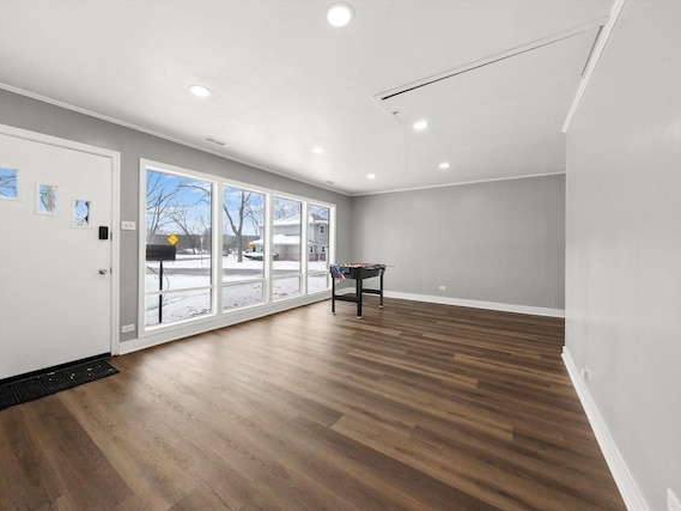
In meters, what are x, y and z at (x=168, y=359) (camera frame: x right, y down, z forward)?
(-2.00, 1.19, 3.05)

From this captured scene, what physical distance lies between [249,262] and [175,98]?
2950 millimetres

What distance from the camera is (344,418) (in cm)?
207

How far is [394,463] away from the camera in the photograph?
1652 mm

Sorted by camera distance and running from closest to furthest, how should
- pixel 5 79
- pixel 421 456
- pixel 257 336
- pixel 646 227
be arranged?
pixel 646 227 < pixel 421 456 < pixel 5 79 < pixel 257 336

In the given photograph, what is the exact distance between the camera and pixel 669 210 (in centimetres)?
115

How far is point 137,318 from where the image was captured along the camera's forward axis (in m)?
3.28

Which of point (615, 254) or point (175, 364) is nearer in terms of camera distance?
point (615, 254)

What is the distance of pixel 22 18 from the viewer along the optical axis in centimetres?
164

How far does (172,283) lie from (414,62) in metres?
3.95

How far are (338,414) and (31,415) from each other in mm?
2319

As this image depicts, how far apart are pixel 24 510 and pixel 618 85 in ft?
12.8

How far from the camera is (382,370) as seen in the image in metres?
2.90

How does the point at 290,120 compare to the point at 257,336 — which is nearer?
the point at 290,120

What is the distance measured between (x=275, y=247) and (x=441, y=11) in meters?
4.41

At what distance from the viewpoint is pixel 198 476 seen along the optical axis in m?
1.49

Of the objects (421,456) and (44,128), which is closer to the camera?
(421,456)

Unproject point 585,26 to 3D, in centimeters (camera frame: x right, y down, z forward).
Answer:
(154, -145, 183)

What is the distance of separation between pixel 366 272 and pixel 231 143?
10.7ft

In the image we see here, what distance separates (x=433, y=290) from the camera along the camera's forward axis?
6.64 m

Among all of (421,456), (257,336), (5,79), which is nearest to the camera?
(421,456)

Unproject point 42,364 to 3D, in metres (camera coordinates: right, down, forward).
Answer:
(-2.98, 1.08, 2.57)

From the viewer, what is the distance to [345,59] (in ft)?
6.80
